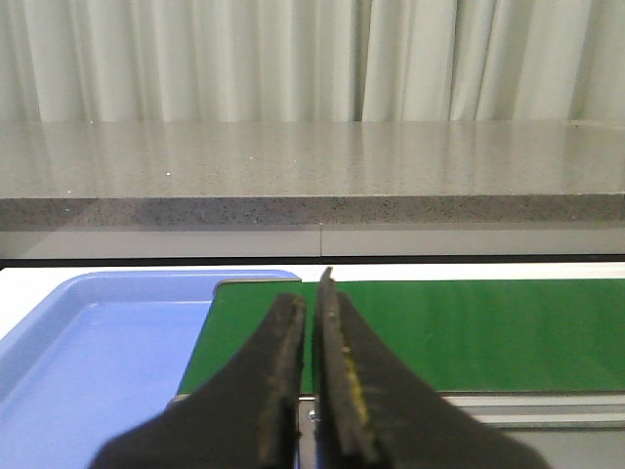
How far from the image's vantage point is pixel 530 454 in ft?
0.20

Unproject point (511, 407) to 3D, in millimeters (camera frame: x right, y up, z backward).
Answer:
(123, -121, -301)

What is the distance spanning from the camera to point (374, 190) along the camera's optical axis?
24.48 inches

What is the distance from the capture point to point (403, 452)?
60mm

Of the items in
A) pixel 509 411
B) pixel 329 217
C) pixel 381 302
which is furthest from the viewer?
pixel 329 217

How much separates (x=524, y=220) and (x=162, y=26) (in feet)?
2.83

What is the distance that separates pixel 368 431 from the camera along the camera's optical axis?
6.6cm

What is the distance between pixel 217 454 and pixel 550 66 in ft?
4.05

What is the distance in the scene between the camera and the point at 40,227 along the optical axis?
61.8cm

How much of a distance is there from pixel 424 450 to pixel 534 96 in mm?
1221

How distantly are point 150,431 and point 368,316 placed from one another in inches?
13.32

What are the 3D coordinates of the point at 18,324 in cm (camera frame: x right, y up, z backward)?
(-26.7, -10.1, -43.6)

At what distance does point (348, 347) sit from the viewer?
89 millimetres

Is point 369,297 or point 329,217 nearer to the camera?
point 369,297

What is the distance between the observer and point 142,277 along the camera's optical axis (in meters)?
0.54

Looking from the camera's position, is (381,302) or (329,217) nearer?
(381,302)

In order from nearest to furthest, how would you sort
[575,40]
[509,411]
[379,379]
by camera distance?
[379,379], [509,411], [575,40]

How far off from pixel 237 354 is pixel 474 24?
3.737 ft

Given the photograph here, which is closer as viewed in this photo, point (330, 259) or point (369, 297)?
point (369, 297)

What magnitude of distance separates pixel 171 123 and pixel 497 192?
79.9 cm

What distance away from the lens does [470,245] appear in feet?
2.05

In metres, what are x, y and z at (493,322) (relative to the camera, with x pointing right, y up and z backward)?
(0.140, -0.086, -0.374)

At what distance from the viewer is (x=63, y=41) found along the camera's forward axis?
107.2 cm
